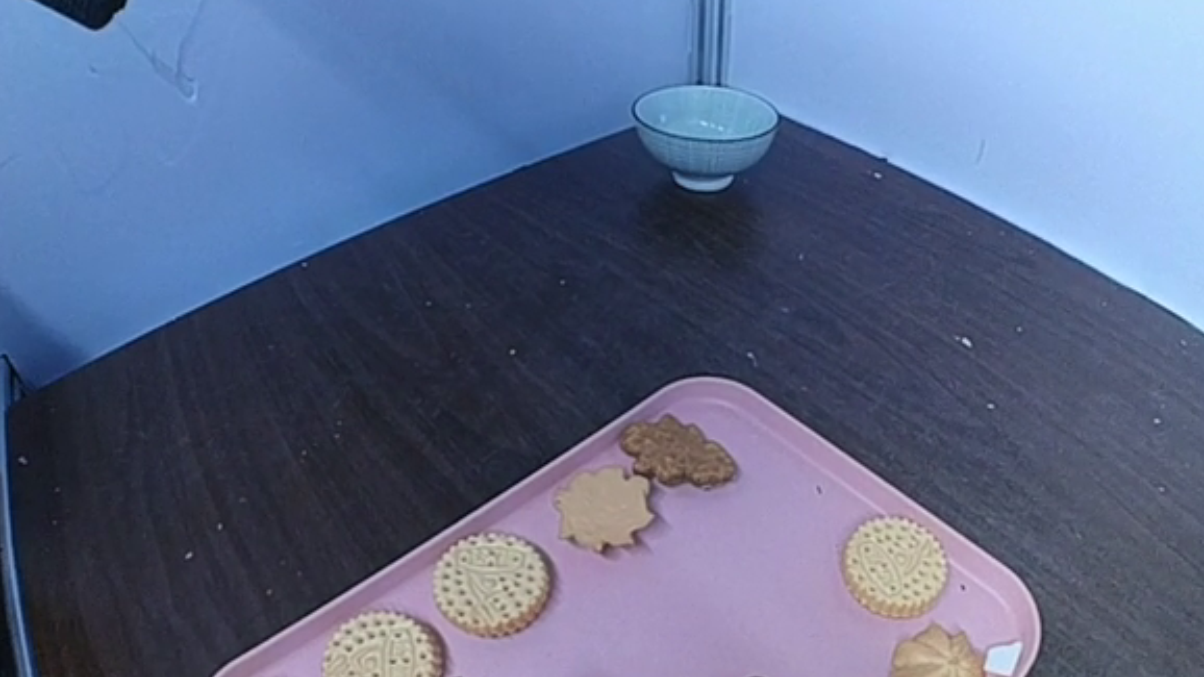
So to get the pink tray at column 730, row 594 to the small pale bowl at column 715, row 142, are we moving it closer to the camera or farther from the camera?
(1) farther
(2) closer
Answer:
1
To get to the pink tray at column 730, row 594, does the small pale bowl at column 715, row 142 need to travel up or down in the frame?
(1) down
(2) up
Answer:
1
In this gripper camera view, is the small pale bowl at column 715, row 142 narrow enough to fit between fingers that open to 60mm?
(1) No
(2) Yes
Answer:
1
